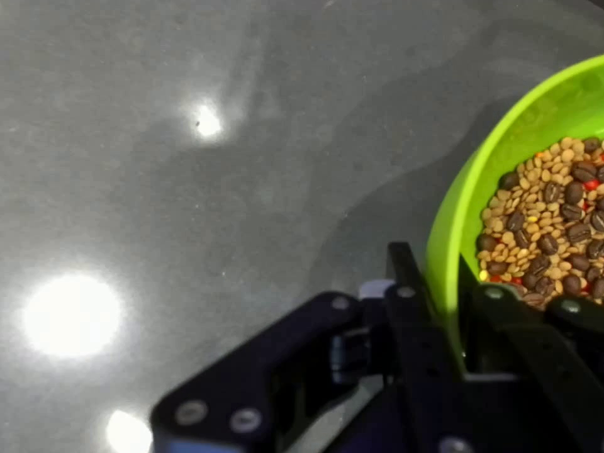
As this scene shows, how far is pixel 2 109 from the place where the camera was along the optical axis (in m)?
0.231

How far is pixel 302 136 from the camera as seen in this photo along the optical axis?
0.775 ft

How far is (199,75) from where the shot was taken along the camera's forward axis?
24.2 centimetres

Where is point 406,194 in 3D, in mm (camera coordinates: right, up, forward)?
(53, 16, 231)

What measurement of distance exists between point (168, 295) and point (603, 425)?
0.590 feet

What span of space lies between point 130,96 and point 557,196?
209mm

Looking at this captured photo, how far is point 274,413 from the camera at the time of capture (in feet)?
0.283

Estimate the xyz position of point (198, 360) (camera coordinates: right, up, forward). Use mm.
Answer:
(-45, -59, 208)

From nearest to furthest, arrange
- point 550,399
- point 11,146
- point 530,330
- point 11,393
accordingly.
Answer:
point 550,399, point 530,330, point 11,393, point 11,146

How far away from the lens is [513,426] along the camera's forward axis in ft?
0.265

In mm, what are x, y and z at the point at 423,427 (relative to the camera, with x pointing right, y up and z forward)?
(19, -32, 71)

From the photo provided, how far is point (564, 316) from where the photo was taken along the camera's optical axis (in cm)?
11.2

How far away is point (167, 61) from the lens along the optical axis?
24.3cm

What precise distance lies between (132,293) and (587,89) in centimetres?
20.7

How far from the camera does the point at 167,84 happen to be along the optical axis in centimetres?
23.9

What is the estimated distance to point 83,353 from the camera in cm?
20.6

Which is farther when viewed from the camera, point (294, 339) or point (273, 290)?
point (273, 290)

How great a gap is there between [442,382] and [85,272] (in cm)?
17.9

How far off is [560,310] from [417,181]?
128mm

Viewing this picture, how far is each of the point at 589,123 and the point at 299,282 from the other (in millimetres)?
148

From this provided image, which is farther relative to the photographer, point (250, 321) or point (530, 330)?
point (250, 321)

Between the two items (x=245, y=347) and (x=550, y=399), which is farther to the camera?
(x=245, y=347)

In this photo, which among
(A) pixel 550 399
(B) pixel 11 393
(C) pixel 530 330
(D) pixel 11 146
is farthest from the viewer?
(D) pixel 11 146
